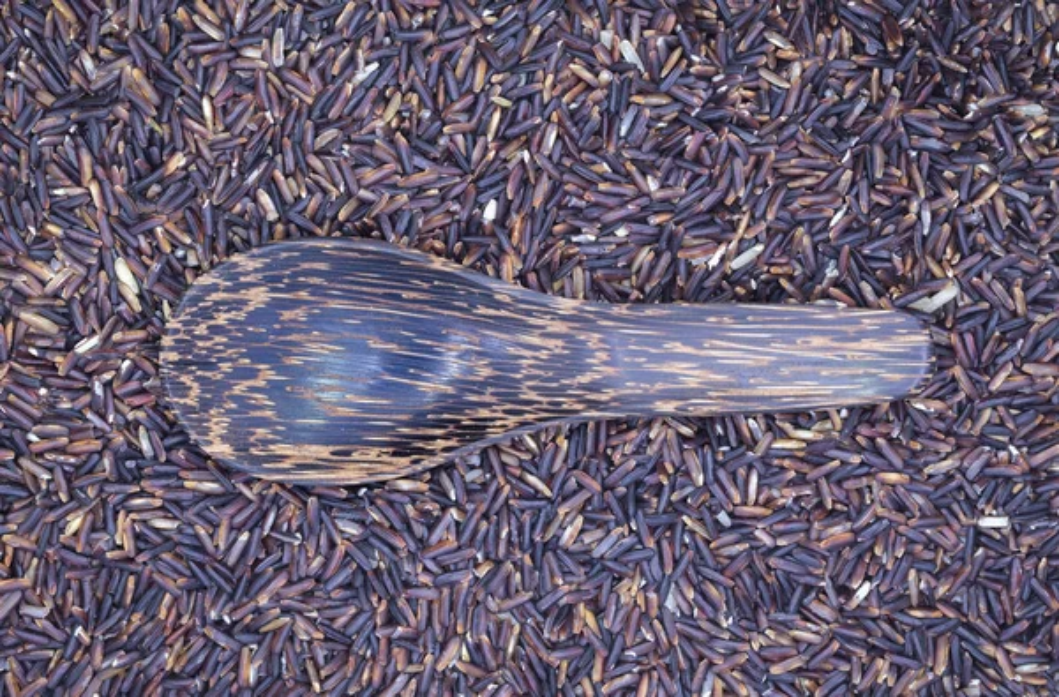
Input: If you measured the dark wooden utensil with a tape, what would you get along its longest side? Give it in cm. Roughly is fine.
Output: 14 cm
